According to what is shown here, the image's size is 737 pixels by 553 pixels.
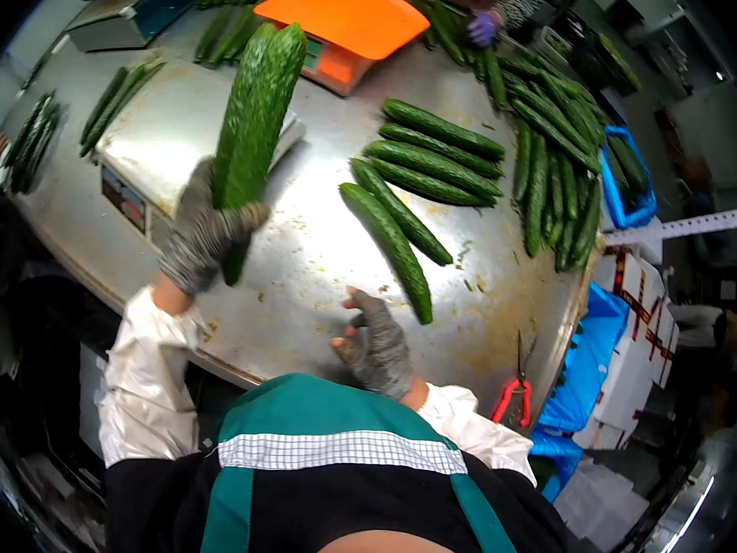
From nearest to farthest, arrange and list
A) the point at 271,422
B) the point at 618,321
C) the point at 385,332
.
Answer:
the point at 271,422 < the point at 385,332 < the point at 618,321

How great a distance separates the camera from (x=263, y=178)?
0.210m

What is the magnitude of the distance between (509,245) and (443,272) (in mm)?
165

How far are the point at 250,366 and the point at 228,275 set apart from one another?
24.8 cm

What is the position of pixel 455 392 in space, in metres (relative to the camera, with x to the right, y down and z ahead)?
(0.122, 0.163, 0.361)

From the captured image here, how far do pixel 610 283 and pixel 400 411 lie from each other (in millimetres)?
1222

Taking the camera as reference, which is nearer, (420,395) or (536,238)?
(420,395)

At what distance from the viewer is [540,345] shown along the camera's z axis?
53.9 centimetres

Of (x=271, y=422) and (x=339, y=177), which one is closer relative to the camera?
(x=271, y=422)

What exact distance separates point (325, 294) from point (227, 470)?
328 millimetres

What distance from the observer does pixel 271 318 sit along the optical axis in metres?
0.445

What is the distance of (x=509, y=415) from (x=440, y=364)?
0.717ft

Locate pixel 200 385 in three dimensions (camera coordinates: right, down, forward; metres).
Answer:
(-0.737, 0.474, 1.013)

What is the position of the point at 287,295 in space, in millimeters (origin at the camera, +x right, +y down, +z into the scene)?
(-133, 32, 451)

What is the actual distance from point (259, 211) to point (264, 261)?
0.832 ft

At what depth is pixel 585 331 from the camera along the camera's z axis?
0.811m

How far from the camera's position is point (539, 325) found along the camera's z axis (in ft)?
1.759

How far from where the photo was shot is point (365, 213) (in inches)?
17.23

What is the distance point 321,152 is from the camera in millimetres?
466

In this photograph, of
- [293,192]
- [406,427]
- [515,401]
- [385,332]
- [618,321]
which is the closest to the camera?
[406,427]

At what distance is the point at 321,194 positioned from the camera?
46.6 centimetres

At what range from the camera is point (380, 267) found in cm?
47.9

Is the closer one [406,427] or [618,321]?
[406,427]
